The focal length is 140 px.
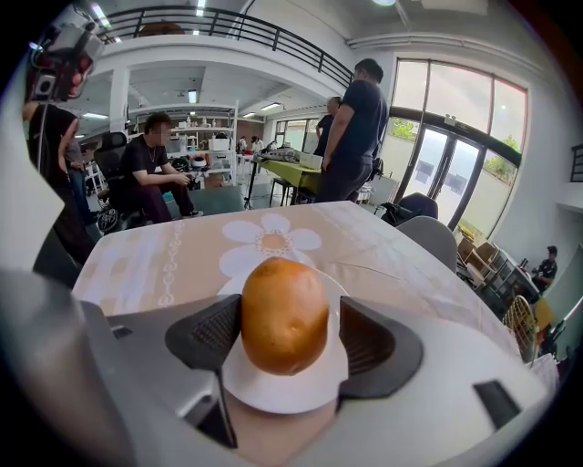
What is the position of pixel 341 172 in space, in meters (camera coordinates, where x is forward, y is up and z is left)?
(0.834, 0.383, -0.333)

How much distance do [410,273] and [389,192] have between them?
3.844m

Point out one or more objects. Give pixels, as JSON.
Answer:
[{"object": "potato", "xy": [284, 314]}, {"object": "plate", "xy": [273, 397]}]

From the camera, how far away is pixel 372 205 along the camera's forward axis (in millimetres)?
3348

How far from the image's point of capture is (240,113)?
15.190 ft

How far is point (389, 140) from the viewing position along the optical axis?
3.045 meters

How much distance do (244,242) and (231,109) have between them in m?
3.272

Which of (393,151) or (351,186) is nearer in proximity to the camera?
(351,186)

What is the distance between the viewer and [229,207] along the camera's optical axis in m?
1.969

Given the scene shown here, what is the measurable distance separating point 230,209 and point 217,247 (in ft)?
6.340

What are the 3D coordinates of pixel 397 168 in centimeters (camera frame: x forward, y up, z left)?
(308.8, 176.3, -300.5)

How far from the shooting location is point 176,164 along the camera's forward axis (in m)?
2.023

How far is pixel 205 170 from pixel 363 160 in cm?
266.4

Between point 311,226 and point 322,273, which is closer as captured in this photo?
point 322,273

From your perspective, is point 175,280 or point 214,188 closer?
point 175,280

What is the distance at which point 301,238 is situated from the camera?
248mm

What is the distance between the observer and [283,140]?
522.6 centimetres

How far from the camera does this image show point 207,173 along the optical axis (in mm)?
2314
